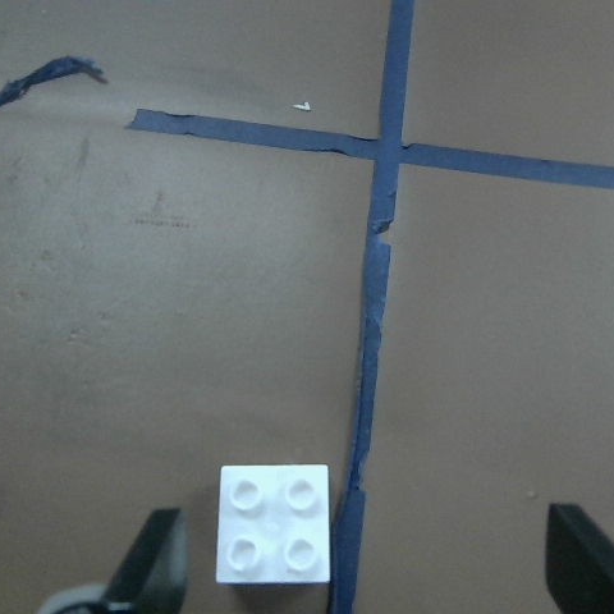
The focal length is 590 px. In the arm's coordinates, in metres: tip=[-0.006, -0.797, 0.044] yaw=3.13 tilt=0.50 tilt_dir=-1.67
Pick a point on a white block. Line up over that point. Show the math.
White block: pixel (274, 505)
Going straight down, the gripper lands at: (352, 526)
Offset right in the image ≈ -0.024 m
Offset up in the image ≈ 0.005 m
Image right, in the arm's axes = (cos(yaw), sin(yaw)) = (cos(3.13), sin(3.13)) = (-1.000, 0.012)
Image up, in the arm's axes = (-sin(yaw), cos(yaw)) = (-0.012, -1.000)
Move = offset right × image right + offset up × image up = -0.024 × (-1.000, 0.012) + 0.005 × (-0.012, -1.000) = (0.024, -0.005) m
Target = tip + move = (-0.006, -0.797) + (0.024, -0.005) = (0.018, -0.802) m
Length of the move = √(0.024² + (-0.005)²) = 0.025 m
Lined up to begin with (within 0.02 m)? 0.025 ≥ 0.02, so no
